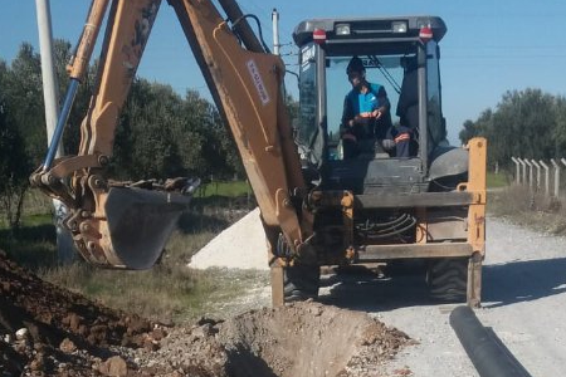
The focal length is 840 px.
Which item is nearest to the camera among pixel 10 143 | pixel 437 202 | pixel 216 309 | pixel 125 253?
pixel 125 253

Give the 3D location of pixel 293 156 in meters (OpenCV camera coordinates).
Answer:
(0.11, -0.34, 8.90)

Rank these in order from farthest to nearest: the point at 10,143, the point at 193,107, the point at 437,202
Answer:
the point at 193,107, the point at 10,143, the point at 437,202

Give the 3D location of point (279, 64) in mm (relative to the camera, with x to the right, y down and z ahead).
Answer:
(-31, -1254, 8520)

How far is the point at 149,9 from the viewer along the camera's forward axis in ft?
24.6

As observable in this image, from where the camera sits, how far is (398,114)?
1022 centimetres

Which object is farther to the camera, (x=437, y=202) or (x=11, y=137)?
(x=11, y=137)

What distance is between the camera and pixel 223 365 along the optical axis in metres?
7.43

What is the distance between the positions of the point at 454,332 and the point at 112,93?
4149 millimetres

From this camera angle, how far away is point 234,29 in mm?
8443

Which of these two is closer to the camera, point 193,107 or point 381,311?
point 381,311

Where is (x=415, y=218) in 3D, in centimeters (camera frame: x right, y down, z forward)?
(154, 34, 971)

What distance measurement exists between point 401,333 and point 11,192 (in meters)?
11.3

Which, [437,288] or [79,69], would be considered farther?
[437,288]

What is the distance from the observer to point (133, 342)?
26.9 ft

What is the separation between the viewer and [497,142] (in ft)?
186

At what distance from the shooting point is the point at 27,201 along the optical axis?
2865cm

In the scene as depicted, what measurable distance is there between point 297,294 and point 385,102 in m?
2.61

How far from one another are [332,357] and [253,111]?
102 inches

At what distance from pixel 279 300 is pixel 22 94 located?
1589 centimetres

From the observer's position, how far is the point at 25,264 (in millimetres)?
13634

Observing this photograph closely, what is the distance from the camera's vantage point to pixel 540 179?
34.9 metres

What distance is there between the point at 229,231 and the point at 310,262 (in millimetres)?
7558
